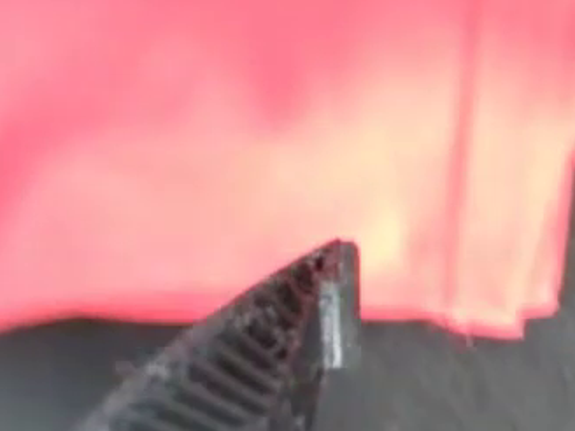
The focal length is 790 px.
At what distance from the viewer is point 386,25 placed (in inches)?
6.91

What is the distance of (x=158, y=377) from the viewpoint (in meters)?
0.10

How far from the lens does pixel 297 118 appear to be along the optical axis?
0.615 feet

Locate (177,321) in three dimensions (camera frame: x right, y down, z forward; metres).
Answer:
(-0.027, 0.027, 0.211)

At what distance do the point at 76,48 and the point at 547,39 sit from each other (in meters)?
0.11

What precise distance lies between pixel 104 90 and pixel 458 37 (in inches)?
3.33

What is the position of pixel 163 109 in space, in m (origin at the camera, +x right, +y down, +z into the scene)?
(-0.029, -0.025, 0.194)

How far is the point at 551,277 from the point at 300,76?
0.256 feet

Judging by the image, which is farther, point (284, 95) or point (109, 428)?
point (284, 95)

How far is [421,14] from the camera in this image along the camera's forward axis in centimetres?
17.3

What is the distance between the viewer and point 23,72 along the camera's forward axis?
7.80 inches

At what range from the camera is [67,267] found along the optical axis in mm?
213

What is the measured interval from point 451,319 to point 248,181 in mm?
61

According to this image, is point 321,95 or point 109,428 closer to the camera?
point 109,428

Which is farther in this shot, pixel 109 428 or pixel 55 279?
pixel 55 279

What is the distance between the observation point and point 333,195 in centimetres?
19.2

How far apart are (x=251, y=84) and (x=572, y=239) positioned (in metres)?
0.09

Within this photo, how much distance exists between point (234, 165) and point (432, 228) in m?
0.05

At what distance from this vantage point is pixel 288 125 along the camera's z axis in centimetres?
18.8

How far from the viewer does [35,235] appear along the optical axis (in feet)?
0.69

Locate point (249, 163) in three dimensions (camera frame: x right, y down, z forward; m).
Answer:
(-0.009, -0.012, 0.194)
